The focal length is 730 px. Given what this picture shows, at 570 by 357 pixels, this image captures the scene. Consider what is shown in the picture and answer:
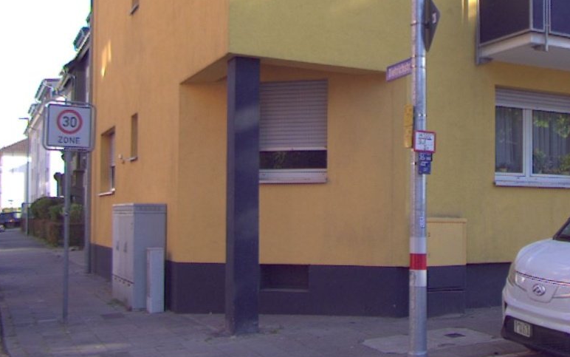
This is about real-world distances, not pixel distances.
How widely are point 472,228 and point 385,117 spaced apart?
6.83 ft

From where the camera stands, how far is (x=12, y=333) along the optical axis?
391 inches

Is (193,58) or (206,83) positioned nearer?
(193,58)

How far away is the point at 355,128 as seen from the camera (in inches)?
405

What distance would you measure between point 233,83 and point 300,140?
73.2 inches

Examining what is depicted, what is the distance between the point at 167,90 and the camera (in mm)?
11767

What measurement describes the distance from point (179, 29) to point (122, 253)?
366 centimetres

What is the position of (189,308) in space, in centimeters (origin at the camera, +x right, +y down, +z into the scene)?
(-141, 188, 1118)

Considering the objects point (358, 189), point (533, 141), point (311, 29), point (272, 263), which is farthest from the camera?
point (533, 141)

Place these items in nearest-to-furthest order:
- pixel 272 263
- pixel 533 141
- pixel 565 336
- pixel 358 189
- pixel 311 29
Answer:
pixel 565 336 → pixel 311 29 → pixel 358 189 → pixel 272 263 → pixel 533 141

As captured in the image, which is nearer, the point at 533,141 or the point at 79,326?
the point at 79,326

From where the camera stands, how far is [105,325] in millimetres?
10414

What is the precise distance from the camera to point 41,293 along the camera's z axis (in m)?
14.3

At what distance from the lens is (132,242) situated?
38.9ft

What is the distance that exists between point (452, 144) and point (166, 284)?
4851 mm

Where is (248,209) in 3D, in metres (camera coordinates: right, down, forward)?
(-0.43, 0.38, 9.20)

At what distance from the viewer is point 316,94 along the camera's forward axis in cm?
1079

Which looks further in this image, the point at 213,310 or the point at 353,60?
the point at 213,310

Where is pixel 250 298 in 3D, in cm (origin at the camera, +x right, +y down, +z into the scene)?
(-41, 144, 916)

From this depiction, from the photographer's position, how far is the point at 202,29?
9851mm

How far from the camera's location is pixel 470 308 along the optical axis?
10246 mm

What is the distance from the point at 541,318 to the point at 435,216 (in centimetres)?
348

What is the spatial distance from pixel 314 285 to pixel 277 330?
133 cm
